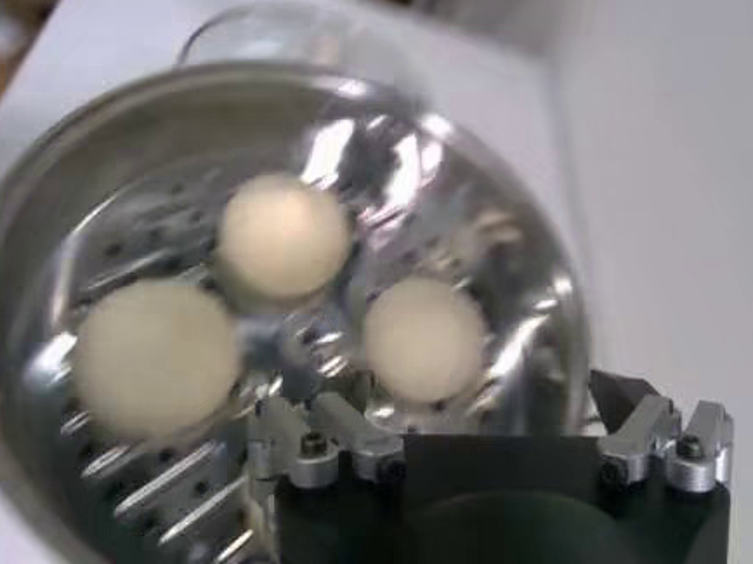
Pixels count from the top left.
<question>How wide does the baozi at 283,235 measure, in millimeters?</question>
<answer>I'd put it at 74 mm.</answer>
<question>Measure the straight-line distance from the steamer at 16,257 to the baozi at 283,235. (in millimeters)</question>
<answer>Approximately 123 mm.</answer>
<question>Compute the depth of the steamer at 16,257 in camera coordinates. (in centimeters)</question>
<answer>Roughly 26 cm.</answer>
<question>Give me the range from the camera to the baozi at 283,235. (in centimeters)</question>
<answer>Approximately 33 cm.</answer>
